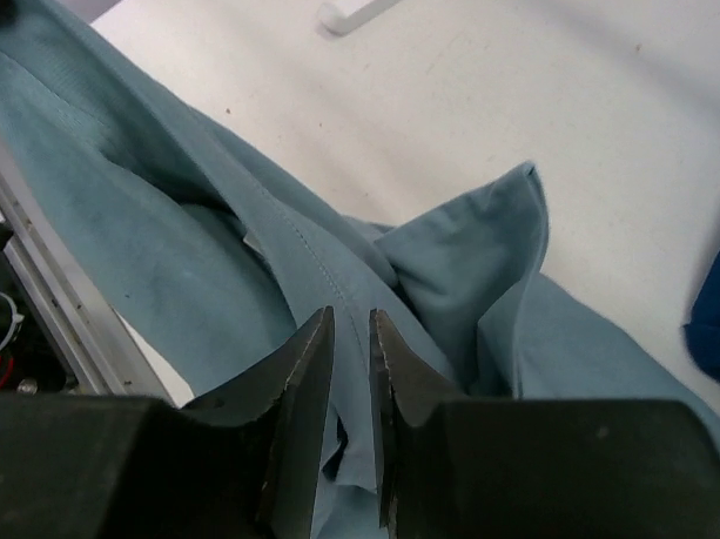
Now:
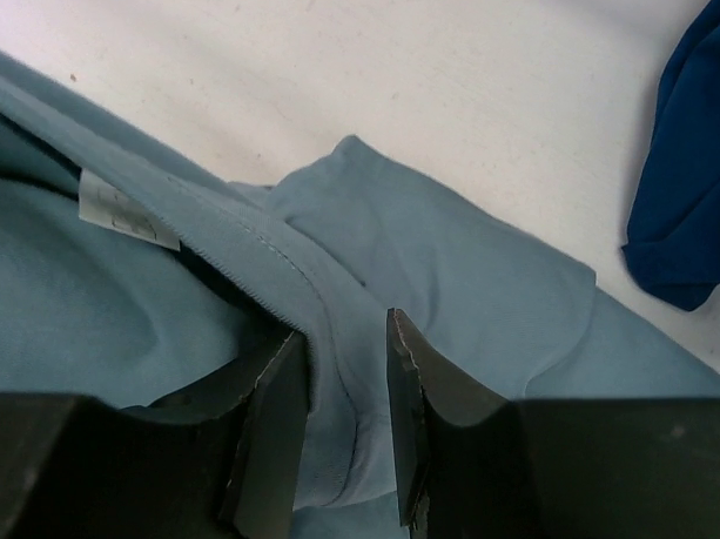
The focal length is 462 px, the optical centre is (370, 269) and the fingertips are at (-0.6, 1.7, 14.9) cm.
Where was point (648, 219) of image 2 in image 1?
[713, 303]
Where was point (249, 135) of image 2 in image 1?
[361, 176]
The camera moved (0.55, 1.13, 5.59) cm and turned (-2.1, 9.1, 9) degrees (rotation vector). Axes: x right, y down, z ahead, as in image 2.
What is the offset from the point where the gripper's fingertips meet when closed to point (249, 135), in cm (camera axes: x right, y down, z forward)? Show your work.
Match in image 1: (361, 176)
Lens distortion: small
Without the rotation = (361, 176) rotated by (2.1, -9.1, -9) degrees = (270, 165)
Disparity in y = 165 - 135 = 30 px
Pixels from centre = 165 - 269 = -104 px
Depth = (focal length × move down - pixels from centre × move ahead) / disparity = (462 × 1.13 - (-104) × 5.59) / 30 = (522.06 - (-581.36)) / 30 = 1103.42 / 30 = 36.8 cm
Right of the camera = (x - centre x) × depth / focal length = (249 - 370) × 36.8 / 462 = -9.6 cm
Down from the camera = (y - centre y) × depth / focal length = (135 - 269) × 36.8 / 462 = -10.7 cm
From the fingertips = (right, down, depth) - fingertips = (-9.6, -10.7, 36.8) - (-0.6, 1.7, 14.9) = (-9.0, -12.4, 21.9) cm
Between the fingers? no
